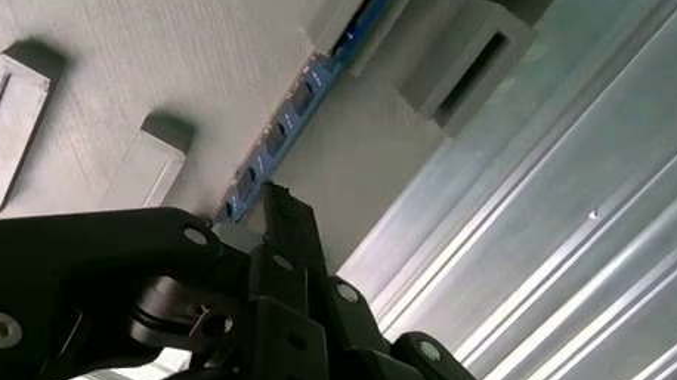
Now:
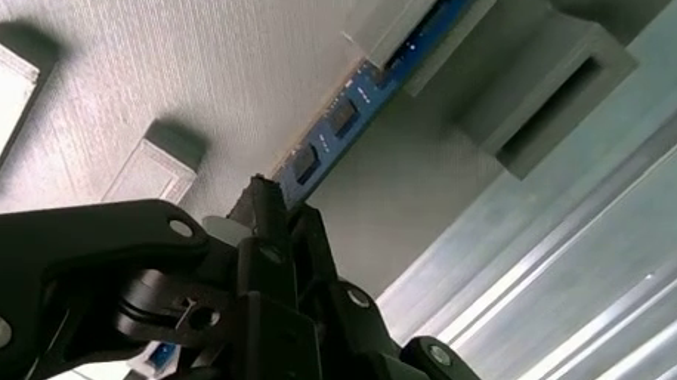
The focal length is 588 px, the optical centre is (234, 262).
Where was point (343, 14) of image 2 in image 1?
[297, 11]
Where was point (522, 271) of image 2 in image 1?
[478, 219]
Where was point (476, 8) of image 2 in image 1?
[399, 0]
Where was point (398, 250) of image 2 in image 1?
[366, 208]
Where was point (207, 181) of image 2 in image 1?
[196, 161]
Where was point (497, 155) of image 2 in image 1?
[435, 119]
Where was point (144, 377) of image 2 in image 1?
hidden
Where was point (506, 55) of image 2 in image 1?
[437, 34]
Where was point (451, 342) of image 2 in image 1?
[424, 287]
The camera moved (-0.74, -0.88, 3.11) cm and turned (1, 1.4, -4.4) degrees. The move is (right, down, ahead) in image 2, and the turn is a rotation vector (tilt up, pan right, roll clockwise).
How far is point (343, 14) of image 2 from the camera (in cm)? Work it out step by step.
Same point in image 1: (297, 11)
Lens distortion: small
Corrected for the turn = (297, 11) rotated by (-1, -1.4, 4.4) degrees = (301, 29)
Disparity in x = 301 − 343 = -42 px
Pixels from centre = 301 − 234 = 67 px
Depth = (focal length × move right − pixels from centre × move ahead) ÷ disparity = (588 × (-0.74) − 67 × 3.11) ÷ (-42) = (-435.12 − 208.37) ÷ (-42) = -643.49 ÷ (-42) = 15.3 cm
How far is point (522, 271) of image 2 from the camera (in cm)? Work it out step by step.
Same point in image 1: (478, 219)
Lens distortion: small
Corrected for the turn = (478, 219) rotated by (-1, -1.4, 4.4) degrees = (463, 248)
Disparity in x = 463 − 522 = -59 px
Pixels from centre = 463 − 234 = 229 px
Depth = (focal length × move right − pixels from centre × move ahead) ÷ disparity = (588 × (-0.74) − 229 × 3.11) ÷ (-59) = (-435.12 − 712.19) ÷ (-59) = -1147.31 ÷ (-59) = 19.4 cm
